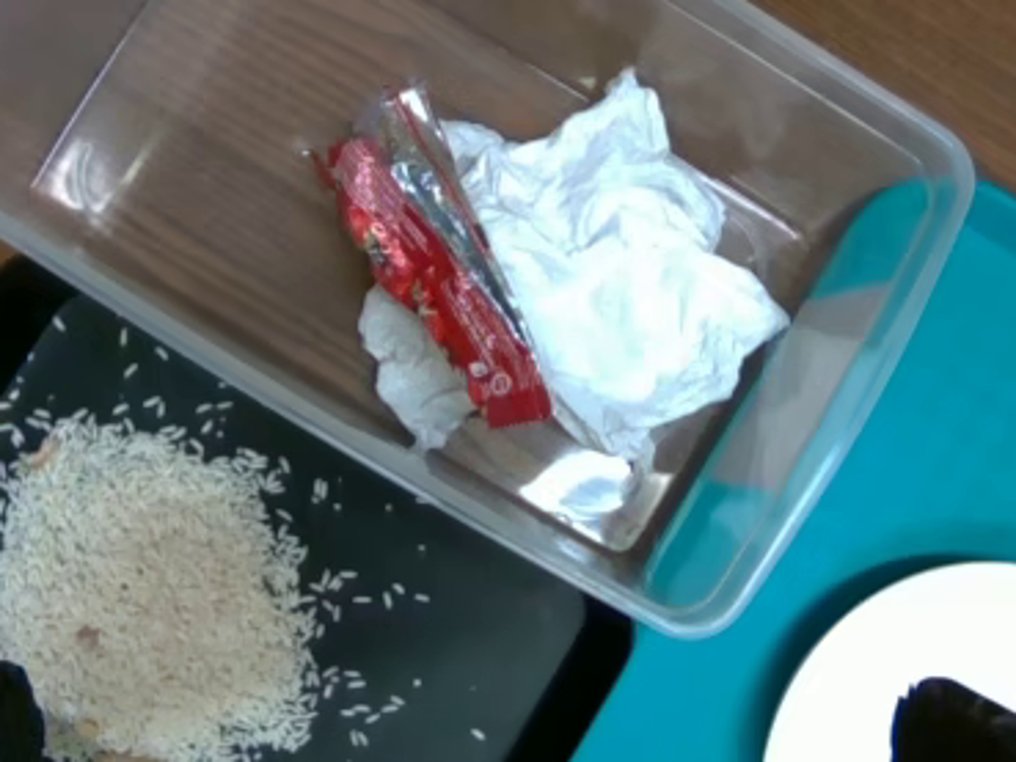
Input: Find the red wrapper in the camera frame (x forward, y left, z up) and report its coordinates in millimetres.
Output: 322, 31, 84
Input: Report the vector from the camera to the white tissue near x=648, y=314 as three numbers in millimetres, with axes x forward, y left, z up.
Output: 348, -68, 33
